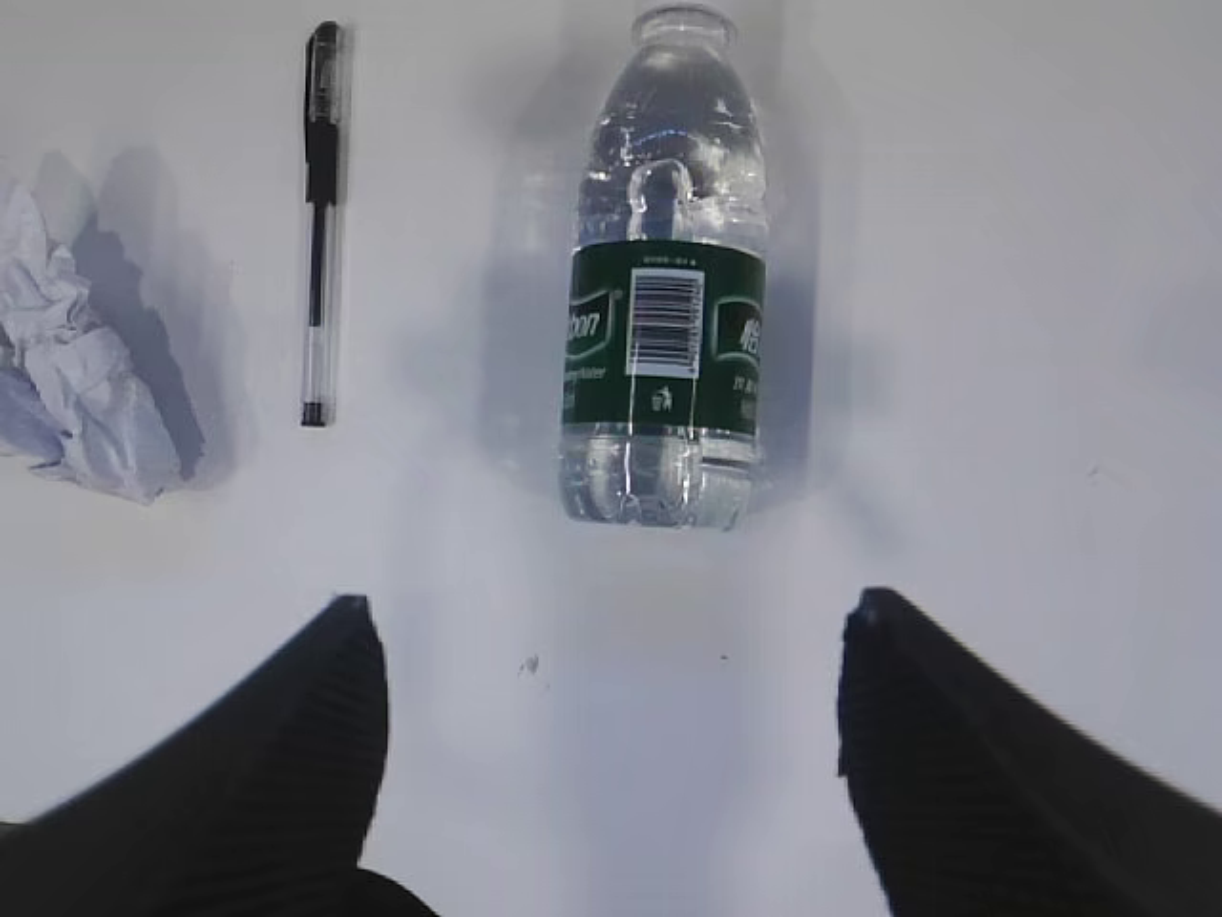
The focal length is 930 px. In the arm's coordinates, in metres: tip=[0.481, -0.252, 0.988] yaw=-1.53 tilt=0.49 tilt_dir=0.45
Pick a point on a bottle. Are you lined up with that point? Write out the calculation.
Bottle: at (659, 449)
Spot straight below the gripper: (703, 519)
Error right in the image ≈ -0.011 m
Error up in the image ≈ 0.019 m
Image right, in the arm's axes = (cos(yaw), sin(yaw)) = (cos(-1.53), sin(-1.53)) = (0.041, -0.999)
Image up, in the arm's axes = (-sin(yaw), cos(yaw)) = (0.999, 0.041)
Move = error right × image right + error up × image up = -0.011 × (0.041, -0.999) + 0.019 × (0.999, 0.041) = (0.019, 0.012) m
New position = tip + move = (0.481, -0.252) + (0.019, 0.012) = (0.500, -0.240) m
Distance to move = √(0.019² + 0.012²) = 0.022 m
Lined up (within 0.02 m)? 0.022 ≥ 0.02, so no
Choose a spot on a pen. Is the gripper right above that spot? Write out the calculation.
Pen: at (325, 42)
Spot straight below the gripper: (703, 519)
Error right in the image ≈ -0.143 m
Error up in the image ≈ 0.170 m
Image right, in the arm's axes = (cos(yaw), sin(yaw)) = (cos(-1.53), sin(-1.53)) = (0.041, -0.999)
Image up, in the arm's axes = (-sin(yaw), cos(yaw)) = (0.999, 0.041)
Move = error right × image right + error up × image up = -0.143 × (0.041, -0.999) + 0.170 × (0.999, 0.041) = (0.164, 0.150) m
New position = tip + move = (0.481, -0.252) + (0.164, 0.150) = (0.645, -0.102) m
Distance to move = √(0.164² + 0.150²) = 0.222 m
Lined up (within 0.02 m)? 0.222 ≥ 0.02, so no
